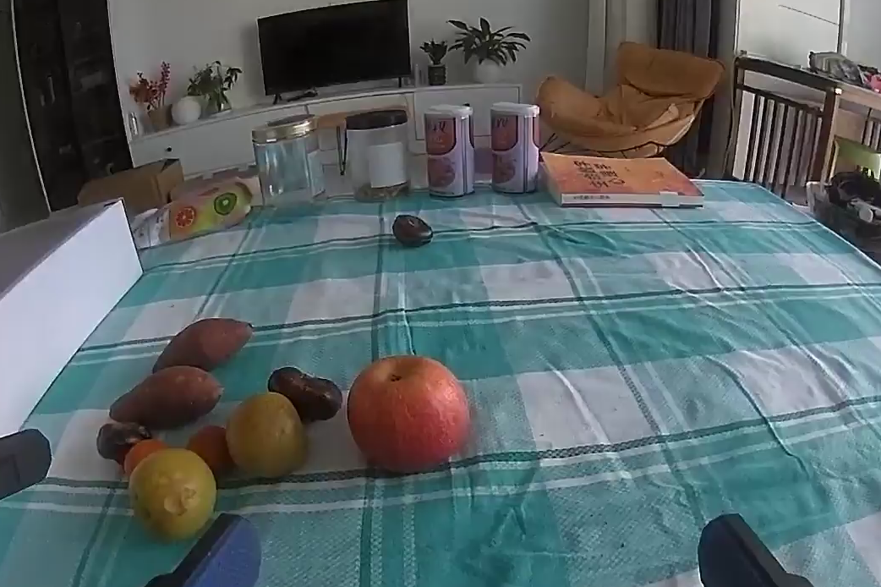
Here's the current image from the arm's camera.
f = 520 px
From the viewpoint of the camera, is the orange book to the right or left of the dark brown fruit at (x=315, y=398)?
right
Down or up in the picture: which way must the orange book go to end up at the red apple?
down
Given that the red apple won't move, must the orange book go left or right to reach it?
left
